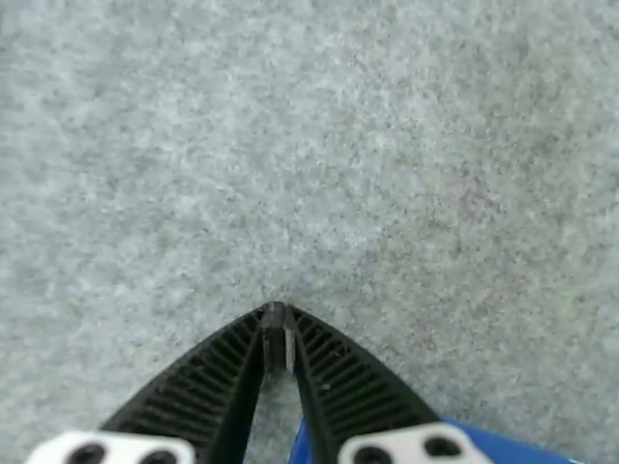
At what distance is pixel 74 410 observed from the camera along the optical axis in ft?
0.391

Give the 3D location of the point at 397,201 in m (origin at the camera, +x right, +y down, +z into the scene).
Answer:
(0.028, -0.008, 0.126)

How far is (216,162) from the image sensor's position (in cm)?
12.1

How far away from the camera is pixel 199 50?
0.395ft

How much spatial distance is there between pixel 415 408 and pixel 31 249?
0.338 feet

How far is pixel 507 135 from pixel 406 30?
42mm

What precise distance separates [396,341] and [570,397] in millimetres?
57

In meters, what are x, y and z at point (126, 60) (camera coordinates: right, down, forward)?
(-0.046, -0.045, 0.119)

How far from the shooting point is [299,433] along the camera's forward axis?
0.408ft

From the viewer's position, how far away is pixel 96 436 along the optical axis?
7.4cm

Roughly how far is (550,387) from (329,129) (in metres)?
0.100

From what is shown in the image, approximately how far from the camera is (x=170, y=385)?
90mm

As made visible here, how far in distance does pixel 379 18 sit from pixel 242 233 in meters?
0.072

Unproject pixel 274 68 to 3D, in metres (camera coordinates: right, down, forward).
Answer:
(-0.007, -0.044, 0.122)

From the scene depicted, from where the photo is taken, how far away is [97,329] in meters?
0.119

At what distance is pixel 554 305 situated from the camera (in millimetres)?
131

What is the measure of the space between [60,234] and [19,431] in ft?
0.178

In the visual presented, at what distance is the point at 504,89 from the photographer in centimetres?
12.9
